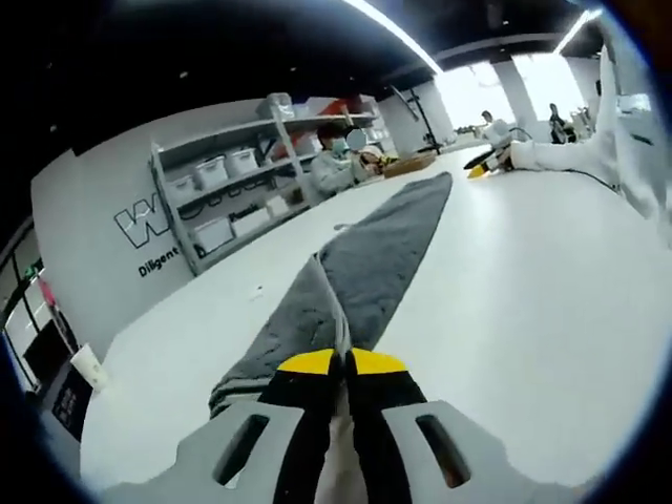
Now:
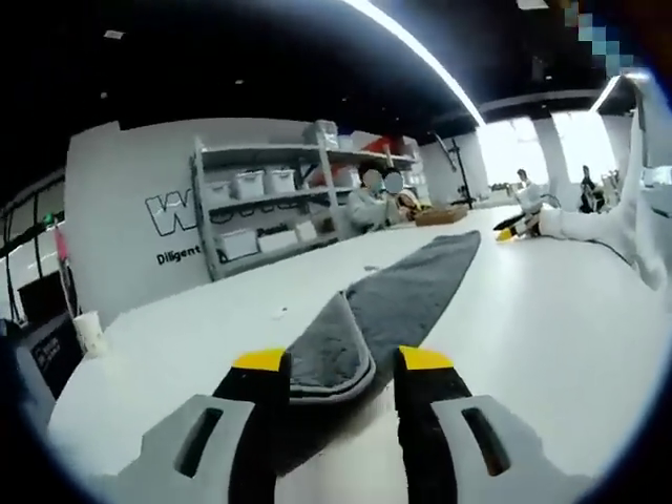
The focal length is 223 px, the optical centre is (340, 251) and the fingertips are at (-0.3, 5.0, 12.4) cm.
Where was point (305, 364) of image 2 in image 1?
[284, 344]
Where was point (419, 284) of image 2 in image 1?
[392, 233]
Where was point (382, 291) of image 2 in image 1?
[354, 248]
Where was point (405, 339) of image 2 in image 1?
[384, 295]
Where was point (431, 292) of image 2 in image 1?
[405, 240]
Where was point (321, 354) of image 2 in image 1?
[299, 330]
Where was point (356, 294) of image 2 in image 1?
[329, 256]
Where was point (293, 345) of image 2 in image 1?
[269, 322]
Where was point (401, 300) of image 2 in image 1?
[375, 253]
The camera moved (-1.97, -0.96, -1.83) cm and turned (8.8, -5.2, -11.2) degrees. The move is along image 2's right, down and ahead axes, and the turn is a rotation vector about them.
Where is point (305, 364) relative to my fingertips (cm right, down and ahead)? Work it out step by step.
In image 1: (284, 344)
Lens distortion: too large to triangulate
Estimated depth ~ 18.0 cm
Right of the camera ~ -3.2 cm
Down from the camera ~ 10.2 cm
From the fingertips = (right, down, depth) - fingertips = (-3.2, 10.2, 18.0) - (-0.3, 5.0, 12.4) = (-2.9, 5.2, 5.6) cm
Between the fingers? no
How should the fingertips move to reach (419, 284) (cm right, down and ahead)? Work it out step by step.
In image 1: (392, 233)
Lens distortion: small
Without the rotation = (392, 233) rotated by (-8.8, 5.2, 11.2) degrees = (413, 280)
Disparity in x = 413 - 419 = -6 px, too small to triangulate
Estimated depth ~ 34.5 cm
Right of the camera ~ 12.9 cm
Down from the camera ~ 5.4 cm
From the fingertips = (right, down, depth) - fingertips = (12.9, 5.4, 34.5) - (-0.3, 5.0, 12.4) = (13.2, 0.4, 22.1) cm
Between the fingers? no
